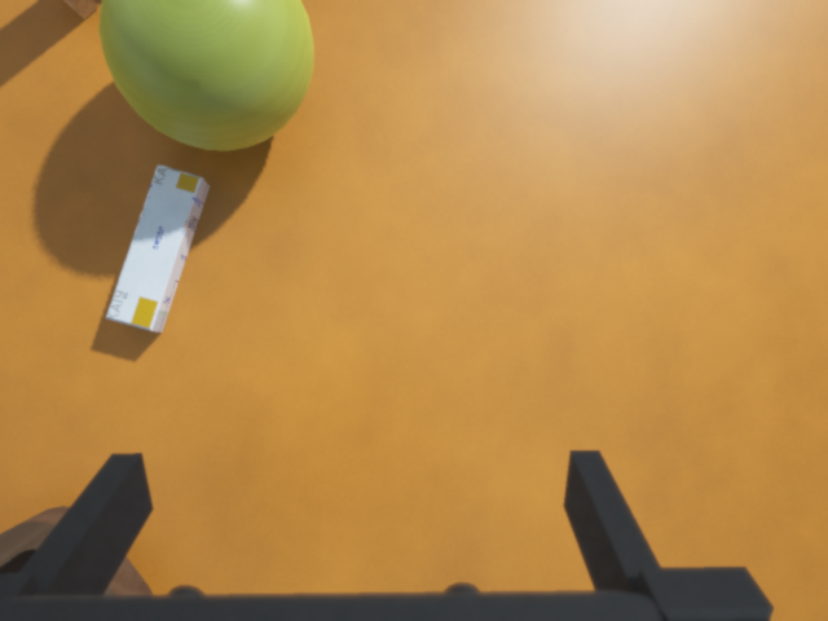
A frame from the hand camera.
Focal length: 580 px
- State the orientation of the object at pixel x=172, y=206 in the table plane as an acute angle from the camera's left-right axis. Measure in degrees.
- 74°.
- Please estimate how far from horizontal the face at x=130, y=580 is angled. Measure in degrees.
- 90°.
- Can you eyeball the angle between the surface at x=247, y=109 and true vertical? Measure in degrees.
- 26°.
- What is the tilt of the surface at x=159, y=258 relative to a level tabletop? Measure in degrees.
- 0°.
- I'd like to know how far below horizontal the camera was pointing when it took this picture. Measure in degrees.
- 82°.
